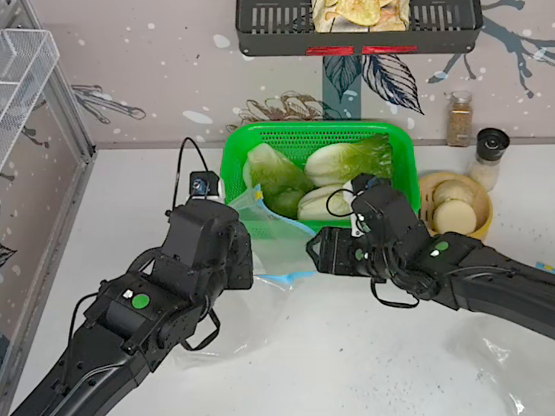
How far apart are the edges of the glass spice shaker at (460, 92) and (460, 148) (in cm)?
12.2
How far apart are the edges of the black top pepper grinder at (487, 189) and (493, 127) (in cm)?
12.6
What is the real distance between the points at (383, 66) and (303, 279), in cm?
56.2
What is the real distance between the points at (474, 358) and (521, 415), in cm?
13.6
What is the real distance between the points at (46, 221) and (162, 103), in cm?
34.6
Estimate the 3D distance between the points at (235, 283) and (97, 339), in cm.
21.7
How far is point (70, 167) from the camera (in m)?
1.26
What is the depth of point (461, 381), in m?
0.90
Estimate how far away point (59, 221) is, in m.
1.18
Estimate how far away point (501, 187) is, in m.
1.16
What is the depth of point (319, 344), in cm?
93.5
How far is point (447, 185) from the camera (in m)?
1.09
